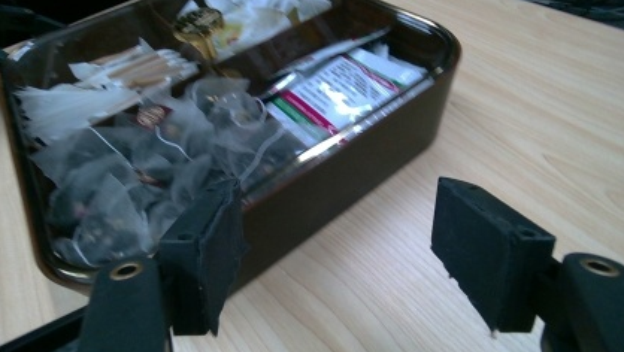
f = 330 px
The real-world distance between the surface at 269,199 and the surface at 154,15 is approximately 0.245 m.
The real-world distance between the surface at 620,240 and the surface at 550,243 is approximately 0.168 m.
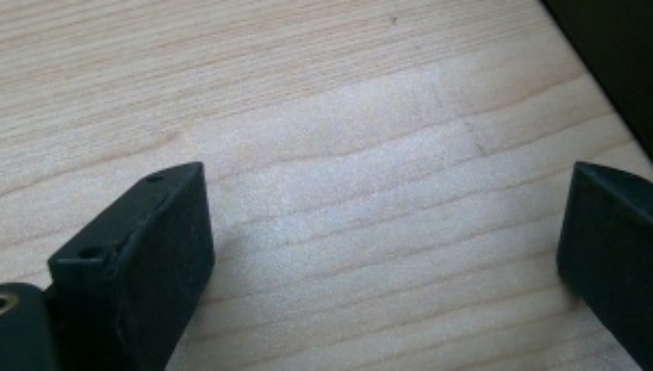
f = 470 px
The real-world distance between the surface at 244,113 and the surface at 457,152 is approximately 0.054 m.
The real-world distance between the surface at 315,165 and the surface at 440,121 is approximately 0.033 m.
